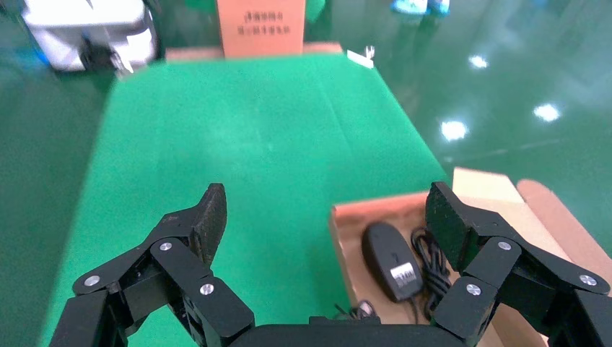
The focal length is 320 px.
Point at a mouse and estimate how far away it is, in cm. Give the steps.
Location: (389, 261)
Edges: (369, 224), (412, 299)
Size in the image = sqrt((412 - 369)**2 + (299 - 224)**2) = 86 px
Real size ~ 10.3 cm
Depth = focal length * real size / size in the image = 320 * 10.3 / 86 = 38.3 cm
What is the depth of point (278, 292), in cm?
40.4
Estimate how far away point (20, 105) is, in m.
1.662
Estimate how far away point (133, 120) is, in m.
0.598
